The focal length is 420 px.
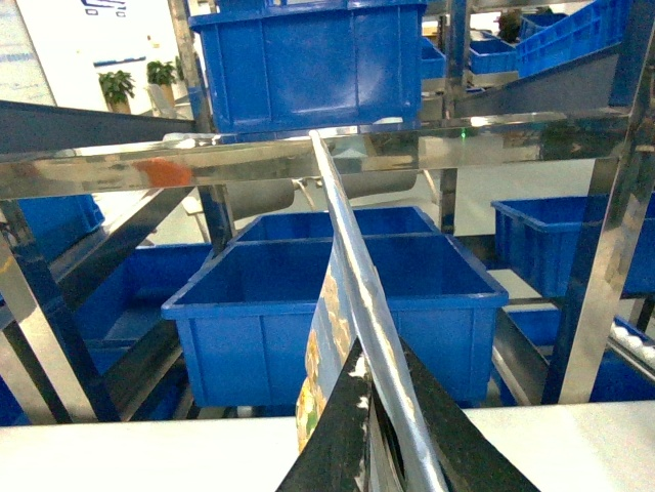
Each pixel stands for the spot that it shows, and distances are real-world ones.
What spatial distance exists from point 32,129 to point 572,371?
2.381 feet

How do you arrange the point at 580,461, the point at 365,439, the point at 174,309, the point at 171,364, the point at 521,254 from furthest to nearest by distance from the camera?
the point at 521,254
the point at 171,364
the point at 174,309
the point at 580,461
the point at 365,439

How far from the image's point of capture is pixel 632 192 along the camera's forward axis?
1.252ft

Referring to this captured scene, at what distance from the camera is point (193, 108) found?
3.192 ft

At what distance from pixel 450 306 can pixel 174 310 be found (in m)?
0.37

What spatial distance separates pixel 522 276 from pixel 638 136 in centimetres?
71.6

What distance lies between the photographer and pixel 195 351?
0.58 meters

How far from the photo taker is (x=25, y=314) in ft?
1.54

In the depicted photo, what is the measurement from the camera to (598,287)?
0.43m

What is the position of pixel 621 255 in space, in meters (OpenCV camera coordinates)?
(0.286, 0.000, 0.414)

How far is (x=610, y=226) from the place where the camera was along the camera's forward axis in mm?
398

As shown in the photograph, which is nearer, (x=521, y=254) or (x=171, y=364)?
(x=171, y=364)

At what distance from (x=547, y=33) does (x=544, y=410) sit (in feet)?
2.45

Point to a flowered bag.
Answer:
[323,318]

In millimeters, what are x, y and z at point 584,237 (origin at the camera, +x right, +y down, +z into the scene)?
(257, -19, 429)

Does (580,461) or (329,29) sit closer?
(580,461)

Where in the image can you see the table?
(123, 450)

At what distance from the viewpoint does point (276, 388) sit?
1.965 ft

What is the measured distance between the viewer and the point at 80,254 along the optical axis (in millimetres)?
649
